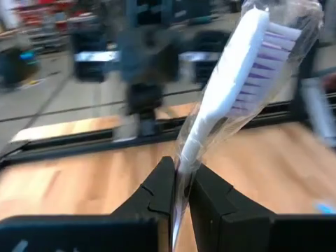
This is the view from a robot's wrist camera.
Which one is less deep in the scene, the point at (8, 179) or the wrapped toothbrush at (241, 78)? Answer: wrapped toothbrush at (241, 78)
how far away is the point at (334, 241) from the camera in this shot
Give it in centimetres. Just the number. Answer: 3.7
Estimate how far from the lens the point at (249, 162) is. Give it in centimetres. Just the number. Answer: 47.4
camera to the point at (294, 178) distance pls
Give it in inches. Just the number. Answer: 16.8
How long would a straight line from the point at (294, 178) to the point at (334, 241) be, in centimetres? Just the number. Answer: 44.9
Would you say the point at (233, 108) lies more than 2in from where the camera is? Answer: yep
